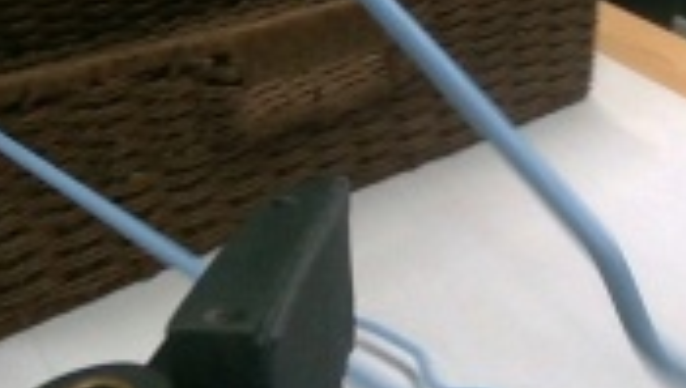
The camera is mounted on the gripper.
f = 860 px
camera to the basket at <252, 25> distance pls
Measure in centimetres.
Somewhere near 38.5 centimetres.
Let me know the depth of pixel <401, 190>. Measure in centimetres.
Somewhere near 46.4 centimetres.
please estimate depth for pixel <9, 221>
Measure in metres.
Somewhere near 0.381 metres.
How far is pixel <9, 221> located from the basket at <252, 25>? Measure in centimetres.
Around 12.9 centimetres.
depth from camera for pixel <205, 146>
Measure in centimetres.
Depth: 40.9 centimetres.
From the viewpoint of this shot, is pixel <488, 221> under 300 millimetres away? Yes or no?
No.
